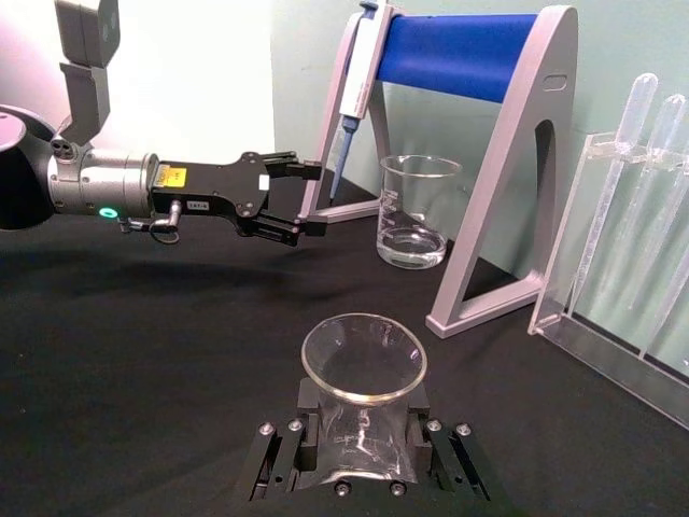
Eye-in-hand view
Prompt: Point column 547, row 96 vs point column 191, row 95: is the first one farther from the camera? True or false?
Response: False

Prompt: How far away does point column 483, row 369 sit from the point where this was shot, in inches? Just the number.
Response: 14.0

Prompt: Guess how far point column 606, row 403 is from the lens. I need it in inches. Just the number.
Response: 12.9

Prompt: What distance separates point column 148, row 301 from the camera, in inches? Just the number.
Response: 16.7

